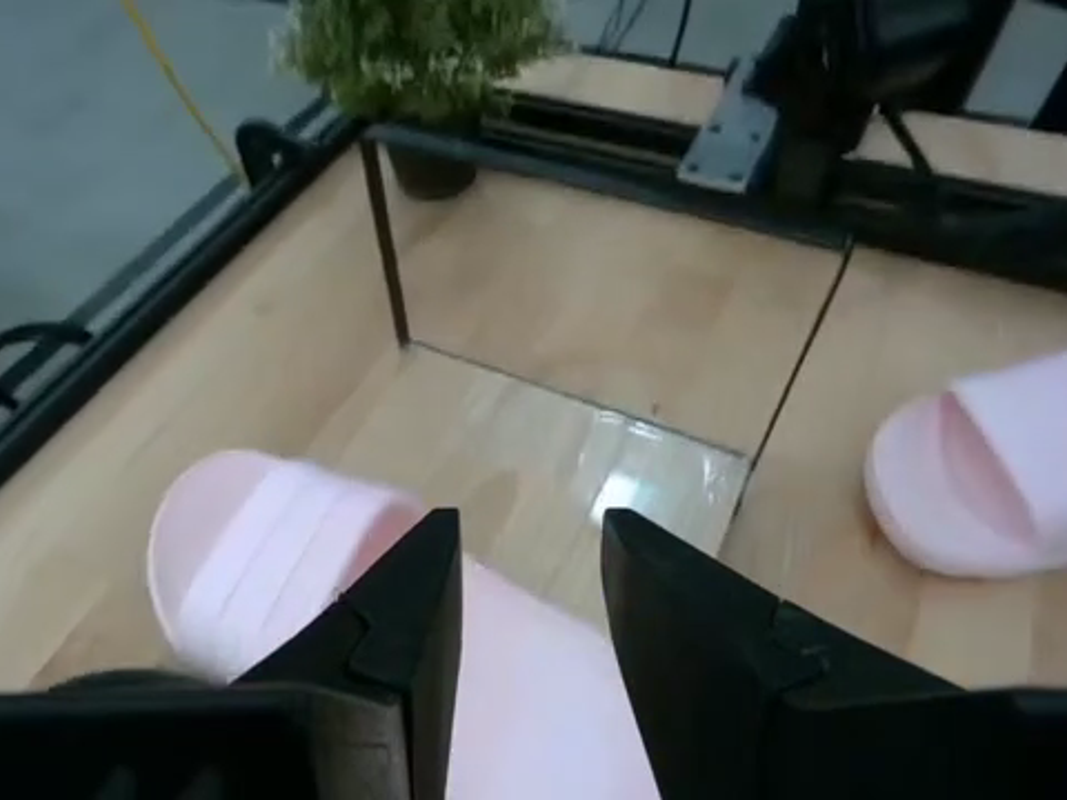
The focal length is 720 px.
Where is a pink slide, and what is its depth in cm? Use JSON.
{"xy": [1019, 463], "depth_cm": 33.2}
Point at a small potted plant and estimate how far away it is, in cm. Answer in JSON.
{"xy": [410, 58], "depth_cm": 43.2}
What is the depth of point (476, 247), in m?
0.529
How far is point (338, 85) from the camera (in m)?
0.441
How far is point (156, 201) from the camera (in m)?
2.102
